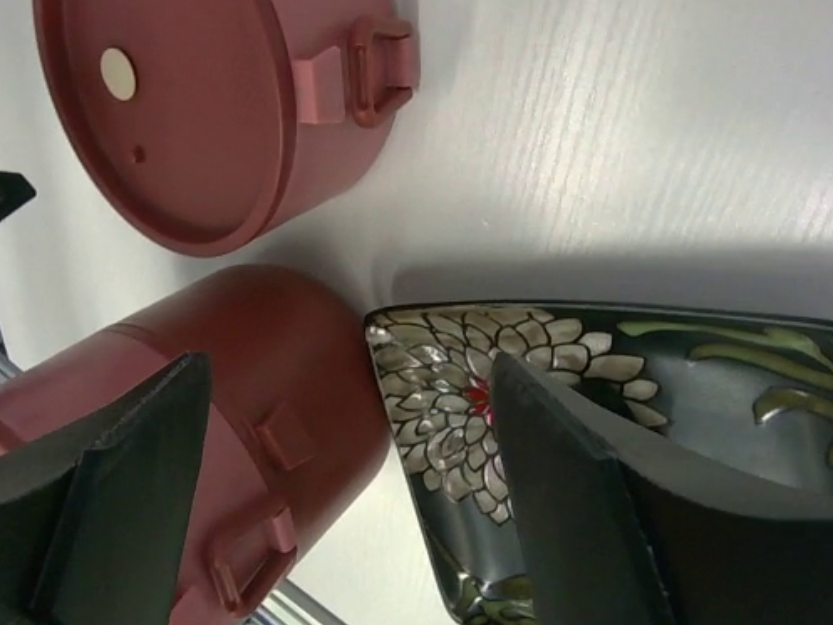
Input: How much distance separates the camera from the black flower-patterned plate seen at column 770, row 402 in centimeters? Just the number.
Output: 20.4
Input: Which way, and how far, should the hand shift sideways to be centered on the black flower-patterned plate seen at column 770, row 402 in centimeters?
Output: right 13.2
